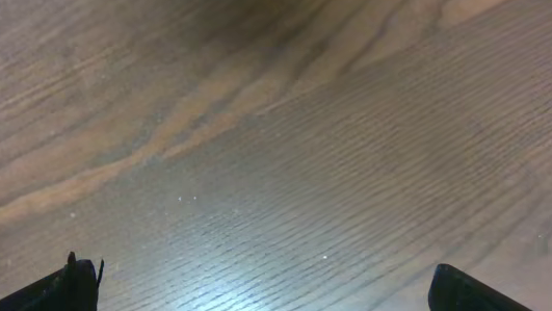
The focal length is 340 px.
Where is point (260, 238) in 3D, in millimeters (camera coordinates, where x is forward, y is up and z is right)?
(246, -61, -12)

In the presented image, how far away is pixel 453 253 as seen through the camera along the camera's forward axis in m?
0.250

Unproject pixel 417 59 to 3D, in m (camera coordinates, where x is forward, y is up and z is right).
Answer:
(0.246, 0.068, 0.101)

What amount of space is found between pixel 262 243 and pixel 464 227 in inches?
5.85

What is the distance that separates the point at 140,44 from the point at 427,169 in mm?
226

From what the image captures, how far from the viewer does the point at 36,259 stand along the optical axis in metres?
0.242

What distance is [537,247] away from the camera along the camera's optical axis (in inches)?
9.94

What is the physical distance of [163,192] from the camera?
0.798 ft

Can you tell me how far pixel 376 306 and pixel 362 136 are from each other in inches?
4.97

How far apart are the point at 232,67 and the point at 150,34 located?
6.3 cm

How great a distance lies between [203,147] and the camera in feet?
0.798

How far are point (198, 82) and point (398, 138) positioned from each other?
0.150 metres

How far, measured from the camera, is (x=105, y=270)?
24.3 centimetres

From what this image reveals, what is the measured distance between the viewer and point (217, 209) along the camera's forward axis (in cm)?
24.4

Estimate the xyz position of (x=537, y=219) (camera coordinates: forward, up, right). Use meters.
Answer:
(0.252, -0.047, 0.192)

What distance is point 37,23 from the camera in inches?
9.37

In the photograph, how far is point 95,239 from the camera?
242 mm

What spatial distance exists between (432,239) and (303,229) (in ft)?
0.315
